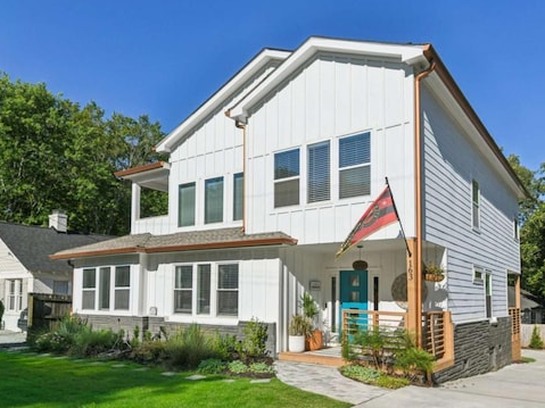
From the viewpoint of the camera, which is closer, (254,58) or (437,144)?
(437,144)

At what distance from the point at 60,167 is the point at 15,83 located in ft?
22.1

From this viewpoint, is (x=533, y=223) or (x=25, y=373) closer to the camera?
(x=25, y=373)

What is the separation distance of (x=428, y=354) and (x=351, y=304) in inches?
145

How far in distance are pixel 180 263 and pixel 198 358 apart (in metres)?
3.87

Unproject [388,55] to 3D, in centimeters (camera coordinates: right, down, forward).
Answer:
(247, -317, 1054)

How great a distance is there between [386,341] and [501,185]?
11.2 m

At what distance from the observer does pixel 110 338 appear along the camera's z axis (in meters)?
13.7

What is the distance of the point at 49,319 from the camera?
55.3 feet

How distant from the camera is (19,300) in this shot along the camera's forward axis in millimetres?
23685

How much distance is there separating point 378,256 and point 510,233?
9.67m

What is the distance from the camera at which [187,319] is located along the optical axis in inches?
545

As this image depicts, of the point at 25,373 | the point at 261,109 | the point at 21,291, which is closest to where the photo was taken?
the point at 25,373

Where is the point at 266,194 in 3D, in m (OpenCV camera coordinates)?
(-0.14, -0.23, 12.75)

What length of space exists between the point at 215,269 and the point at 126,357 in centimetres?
299

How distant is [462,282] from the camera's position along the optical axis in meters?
12.8

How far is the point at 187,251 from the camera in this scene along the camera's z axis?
14101 mm

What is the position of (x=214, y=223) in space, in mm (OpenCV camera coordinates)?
(-1717, 572, 15075)

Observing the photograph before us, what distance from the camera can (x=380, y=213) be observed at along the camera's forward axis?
1004 centimetres

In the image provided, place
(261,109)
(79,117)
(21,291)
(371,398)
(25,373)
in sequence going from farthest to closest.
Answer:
(79,117) > (21,291) > (261,109) > (25,373) > (371,398)

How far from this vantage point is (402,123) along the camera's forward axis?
1042cm

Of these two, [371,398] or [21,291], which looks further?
[21,291]

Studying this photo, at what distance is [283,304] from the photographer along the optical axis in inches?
473
